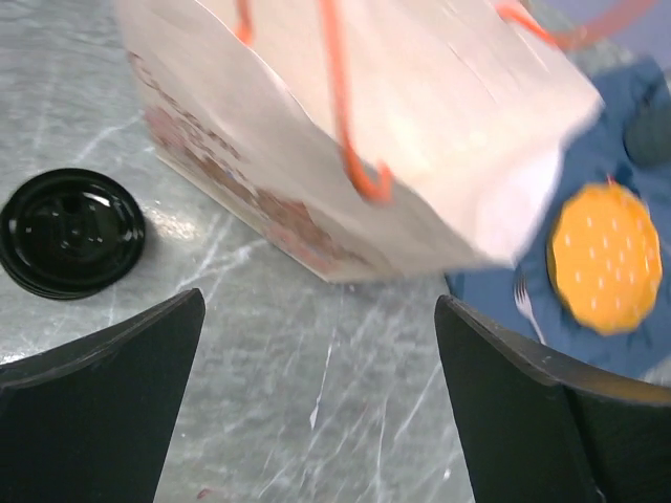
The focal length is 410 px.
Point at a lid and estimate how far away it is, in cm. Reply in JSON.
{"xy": [70, 222], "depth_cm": 30.5}
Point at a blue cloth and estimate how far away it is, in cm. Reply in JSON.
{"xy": [594, 156], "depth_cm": 56.9}
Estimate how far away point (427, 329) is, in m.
0.475
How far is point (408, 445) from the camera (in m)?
0.458
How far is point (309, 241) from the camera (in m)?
0.312
